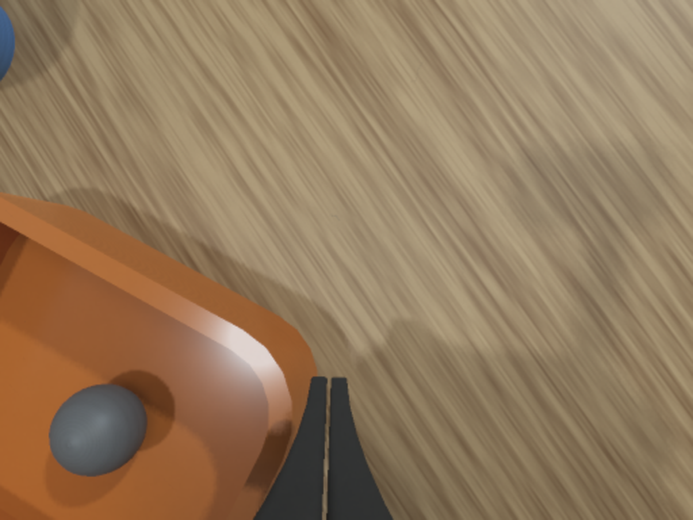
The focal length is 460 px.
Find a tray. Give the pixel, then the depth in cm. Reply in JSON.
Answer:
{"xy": [146, 356], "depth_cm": 20.8}

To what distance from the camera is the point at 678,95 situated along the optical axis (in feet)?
0.62

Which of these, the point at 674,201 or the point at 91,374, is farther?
the point at 91,374

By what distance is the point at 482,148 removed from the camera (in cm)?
19.7

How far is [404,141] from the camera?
201mm

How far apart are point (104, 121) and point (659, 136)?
0.794ft

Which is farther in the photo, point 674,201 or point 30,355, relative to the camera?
point 30,355

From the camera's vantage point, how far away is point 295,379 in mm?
166

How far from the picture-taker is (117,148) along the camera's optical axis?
21.5cm

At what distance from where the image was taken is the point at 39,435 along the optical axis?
0.21 metres

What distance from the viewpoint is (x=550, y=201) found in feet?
0.63

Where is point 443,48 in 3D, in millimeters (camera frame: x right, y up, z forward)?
(42, 91, 200)

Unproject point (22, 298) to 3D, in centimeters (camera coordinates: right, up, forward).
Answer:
(-15.1, -1.8, 21.6)

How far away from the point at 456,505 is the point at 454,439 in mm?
27

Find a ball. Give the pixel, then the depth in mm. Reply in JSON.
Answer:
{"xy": [98, 429], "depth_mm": 175}

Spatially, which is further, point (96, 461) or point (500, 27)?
point (500, 27)

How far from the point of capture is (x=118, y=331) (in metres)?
0.21

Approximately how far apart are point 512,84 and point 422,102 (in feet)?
0.12

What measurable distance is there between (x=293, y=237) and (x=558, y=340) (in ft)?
0.39
